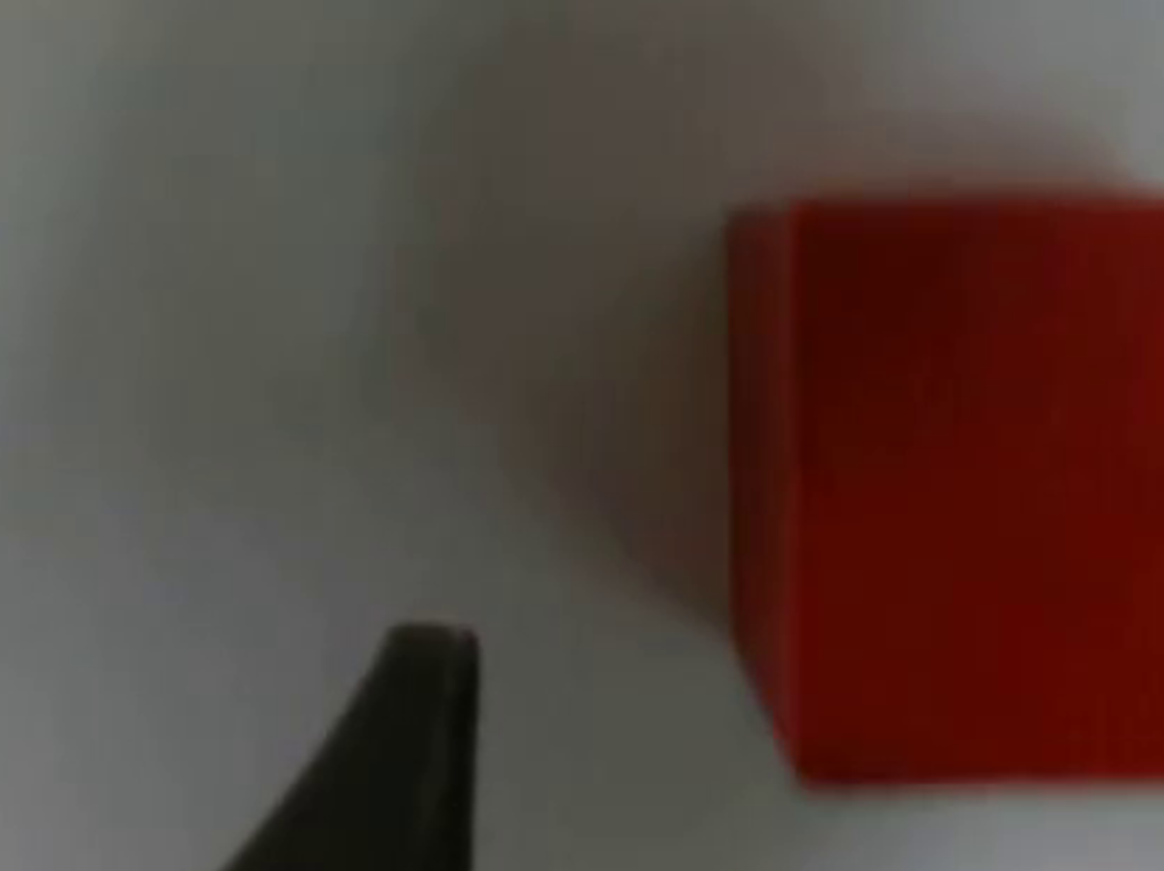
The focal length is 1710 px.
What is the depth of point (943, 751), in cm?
14.6
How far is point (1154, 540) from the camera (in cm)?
14.7
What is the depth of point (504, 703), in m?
0.197
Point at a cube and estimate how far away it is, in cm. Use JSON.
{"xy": [1055, 484], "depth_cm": 14.7}
